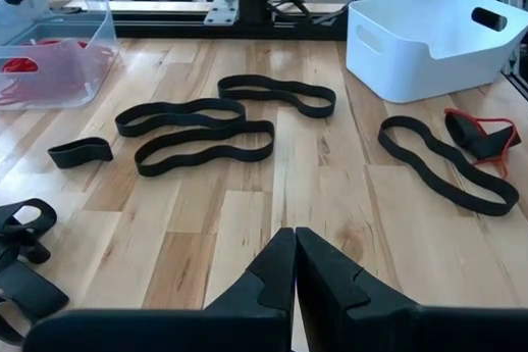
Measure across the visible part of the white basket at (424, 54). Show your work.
True size ≈ 19.9 cm
Edges: (347, 51), (511, 51)
Size in pixels = 511 − 347 = 164 px
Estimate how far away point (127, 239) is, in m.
0.271
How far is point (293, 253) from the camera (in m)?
0.084
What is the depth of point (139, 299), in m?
0.235
